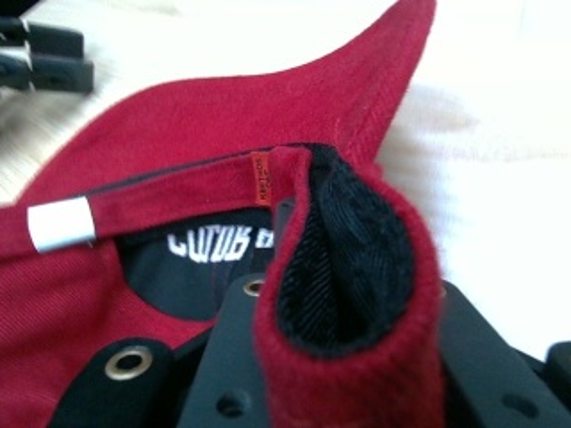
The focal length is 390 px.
Between the spot at pixel (143, 391) and the spot at pixel (534, 295), the nearer to the camera turns out to be the spot at pixel (143, 391).
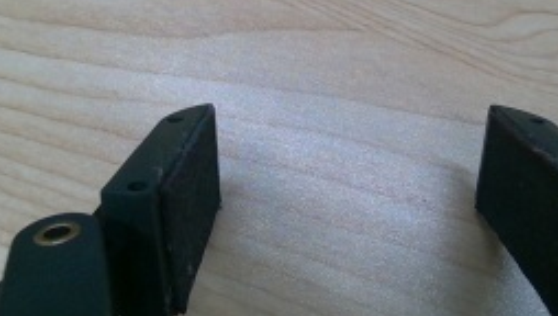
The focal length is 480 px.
Between the spot at pixel (95, 119) and the spot at pixel (556, 235), the nearer to the camera turns out to be the spot at pixel (556, 235).
